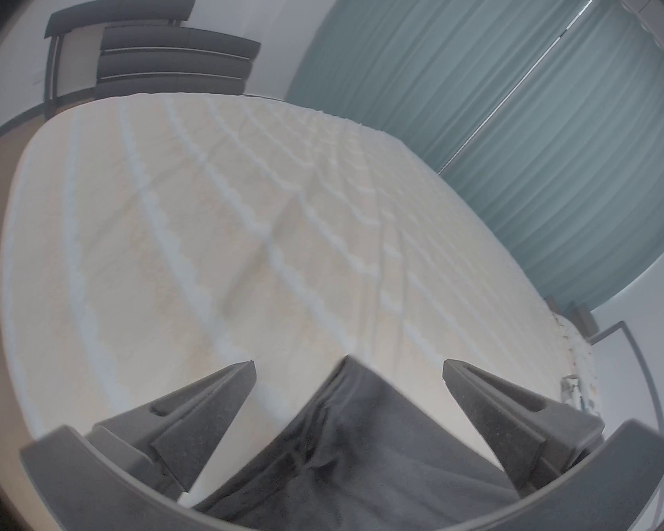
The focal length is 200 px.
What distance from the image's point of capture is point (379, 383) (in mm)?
145

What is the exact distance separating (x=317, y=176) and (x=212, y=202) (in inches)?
6.62

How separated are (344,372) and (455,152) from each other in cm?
160.8

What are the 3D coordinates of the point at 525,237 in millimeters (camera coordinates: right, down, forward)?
(1400, -209, 1104)

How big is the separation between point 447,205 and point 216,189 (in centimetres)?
70.3

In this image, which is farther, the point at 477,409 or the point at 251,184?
the point at 251,184

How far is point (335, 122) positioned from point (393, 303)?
2.036 feet

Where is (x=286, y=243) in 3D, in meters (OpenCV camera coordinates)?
(-0.045, -0.021, 0.196)

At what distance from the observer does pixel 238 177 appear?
0.219m

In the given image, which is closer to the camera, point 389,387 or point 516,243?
point 389,387

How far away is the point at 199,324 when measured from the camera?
120 mm

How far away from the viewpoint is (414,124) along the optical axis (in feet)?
4.096

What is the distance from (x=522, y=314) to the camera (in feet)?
1.500

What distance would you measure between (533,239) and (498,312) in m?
1.332

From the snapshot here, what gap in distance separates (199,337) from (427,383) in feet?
0.675

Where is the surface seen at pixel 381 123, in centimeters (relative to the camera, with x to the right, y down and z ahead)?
(37.4, -112.6, 138.3)

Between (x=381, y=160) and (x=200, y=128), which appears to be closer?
(x=200, y=128)

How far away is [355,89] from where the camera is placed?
1.351 meters

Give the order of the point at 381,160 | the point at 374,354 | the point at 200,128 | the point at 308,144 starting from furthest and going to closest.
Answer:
the point at 381,160
the point at 308,144
the point at 200,128
the point at 374,354

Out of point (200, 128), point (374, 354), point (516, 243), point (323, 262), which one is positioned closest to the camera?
point (374, 354)

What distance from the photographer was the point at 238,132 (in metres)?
0.280

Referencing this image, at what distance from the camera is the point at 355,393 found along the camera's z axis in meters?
0.134

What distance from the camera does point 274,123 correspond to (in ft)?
1.186
